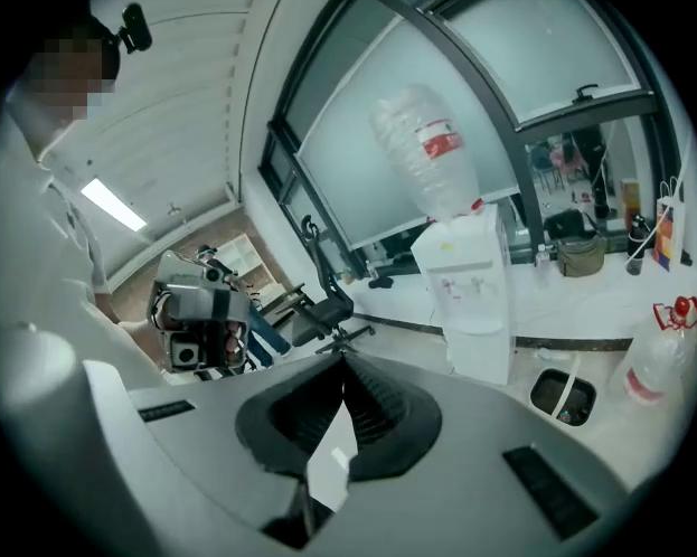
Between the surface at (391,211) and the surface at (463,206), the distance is 0.890 meters.
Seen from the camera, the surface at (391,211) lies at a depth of 1.288 meters.
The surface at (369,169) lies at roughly 1.173 meters from the camera.
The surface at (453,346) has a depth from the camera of 0.723 meters.
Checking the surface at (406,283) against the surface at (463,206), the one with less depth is the surface at (463,206).
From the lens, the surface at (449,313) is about 0.650 meters away.
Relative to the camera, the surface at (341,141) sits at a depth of 1.157 meters.
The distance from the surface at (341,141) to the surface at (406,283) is 1.297 meters.
